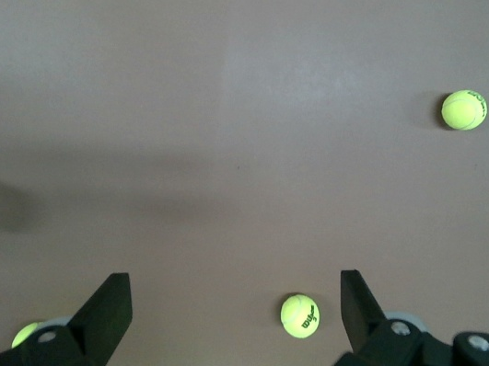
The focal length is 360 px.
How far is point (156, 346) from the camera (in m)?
0.659
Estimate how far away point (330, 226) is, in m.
0.643
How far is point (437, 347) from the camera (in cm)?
10.3
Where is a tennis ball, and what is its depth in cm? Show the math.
Pixel: (299, 313)
Edge pixels: (281, 316), (319, 316)
Size in pixels = 319 - 281 = 38 px
Physical size ≈ 6.5 cm
Distance = focal length * physical size / size in pixels = 360 * 6.5 / 38 = 61.6 cm
